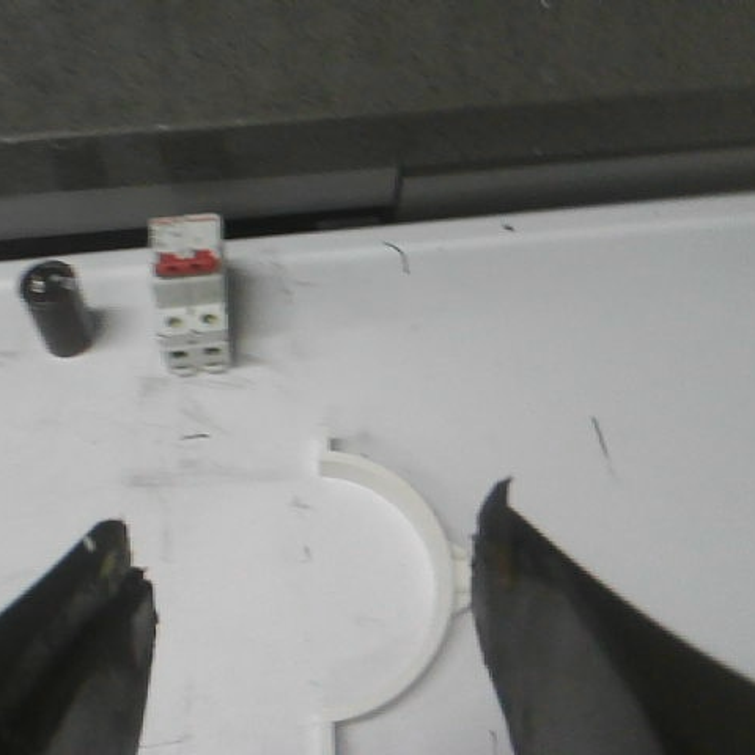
Operator: Hey, is the breaker within 0.2 metres of your fingertips right now? True or false?
Robot: False
